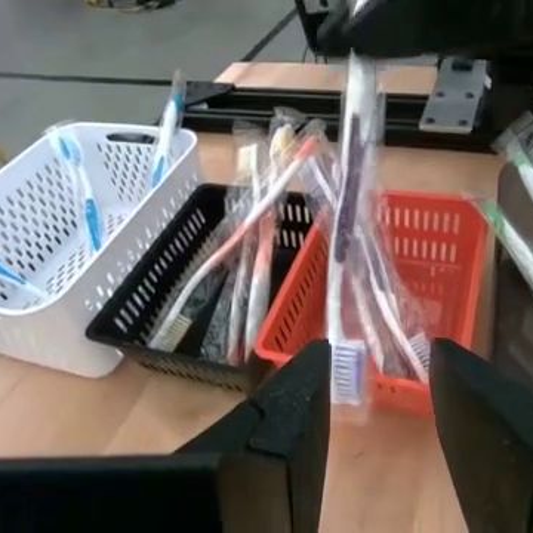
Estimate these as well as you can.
Measured left/right from the fingertips, the black basket located at (119, 327) sits 0.15 m left.
To aim the arm at the blue toothbrush located at (67, 147), jog it 0.23 m left and 0.02 m up.
Relative to the gripper, the white basket located at (18, 216) is on the left.
